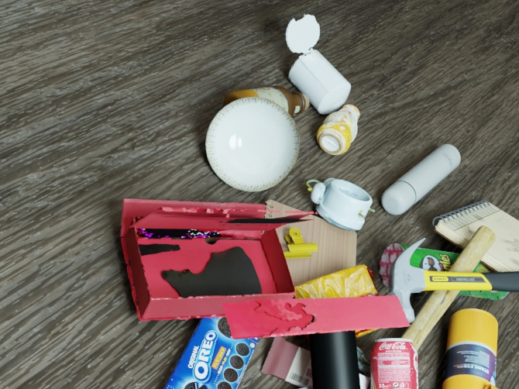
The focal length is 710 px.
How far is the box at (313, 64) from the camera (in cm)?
127.3
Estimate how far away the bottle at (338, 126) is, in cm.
126.2
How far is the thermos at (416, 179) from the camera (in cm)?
128.8
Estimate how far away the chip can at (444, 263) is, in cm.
116.4
